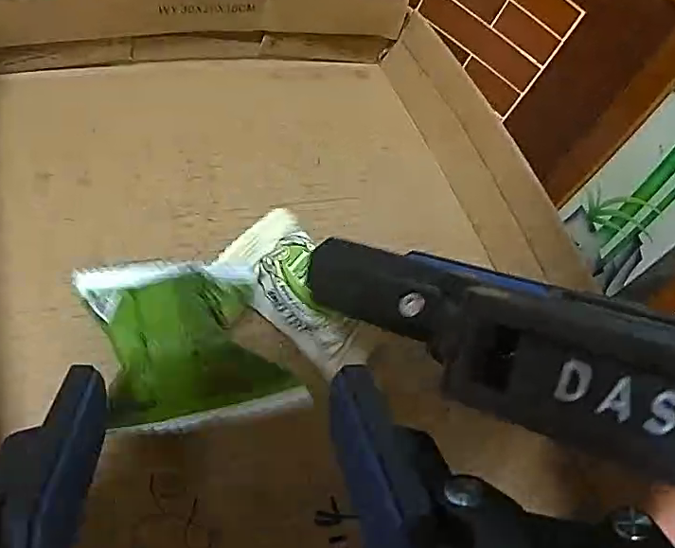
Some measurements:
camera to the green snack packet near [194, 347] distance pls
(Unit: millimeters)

136

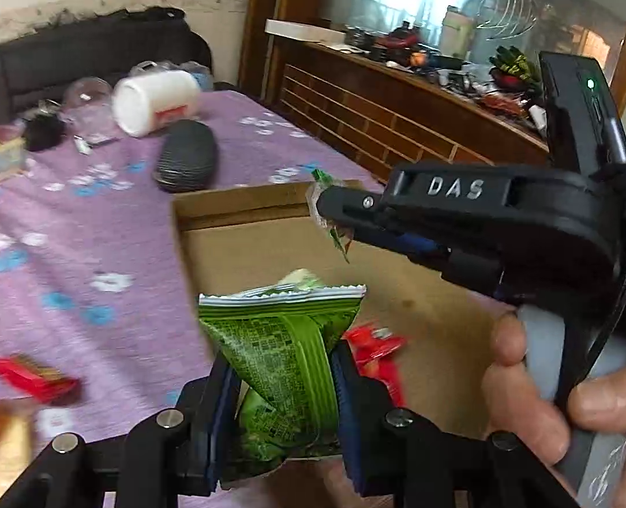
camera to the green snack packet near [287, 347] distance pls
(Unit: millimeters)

95

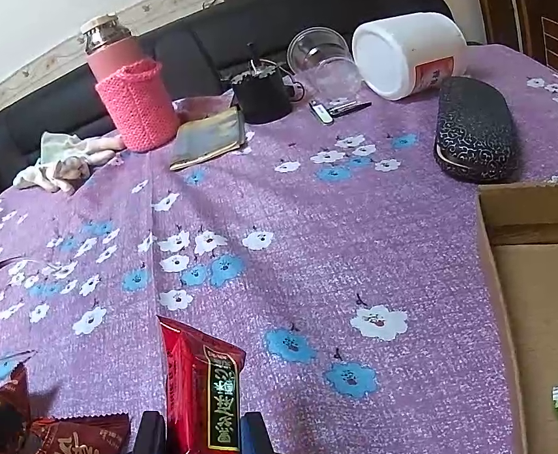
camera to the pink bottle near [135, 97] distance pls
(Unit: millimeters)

446

